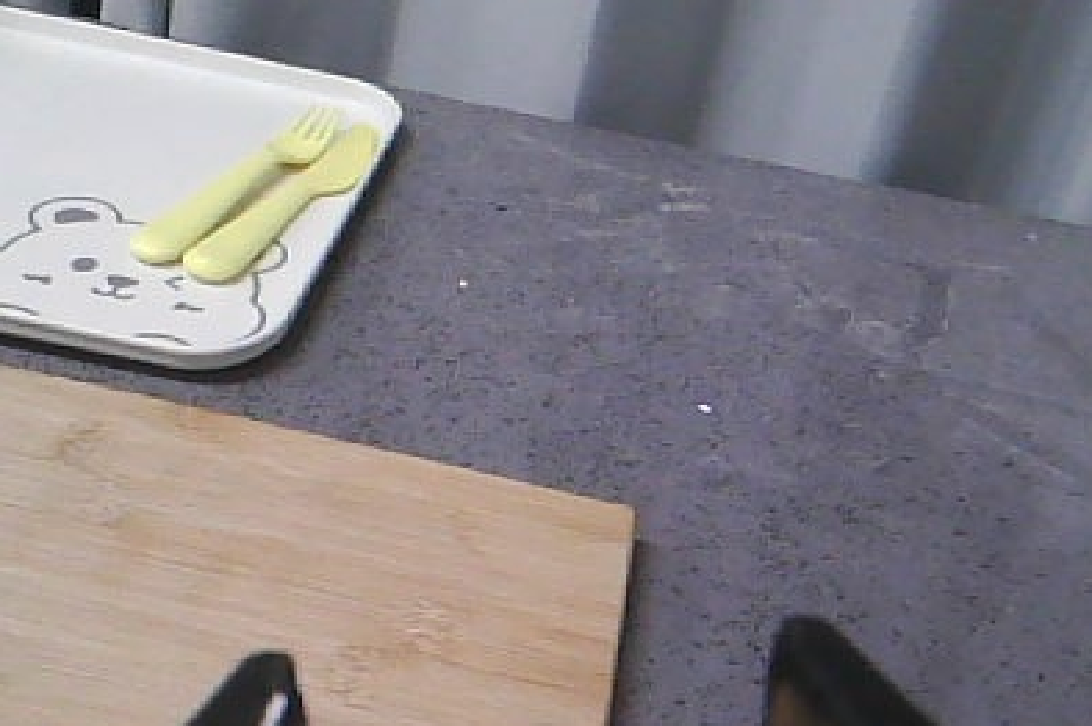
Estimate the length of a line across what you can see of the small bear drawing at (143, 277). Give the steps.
Actual size ~ 10.5 cm
Opposite edges: (3, 242), (261, 307)
Apparent size = sqrt((261 - 3)**2 + (307 - 242)**2) = 266 px
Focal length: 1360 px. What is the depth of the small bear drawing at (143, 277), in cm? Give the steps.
Distance from the camera = focal length * actual size / apparent size = 1360 * 10.5 / 266 = 53.7 cm
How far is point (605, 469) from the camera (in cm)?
47.9
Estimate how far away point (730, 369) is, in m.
0.549
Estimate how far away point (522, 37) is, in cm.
73.5
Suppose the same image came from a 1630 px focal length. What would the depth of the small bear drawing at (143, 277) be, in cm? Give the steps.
Distance from the camera = focal length * actual size / apparent size = 1630 * 10.5 / 266 = 64.3 cm
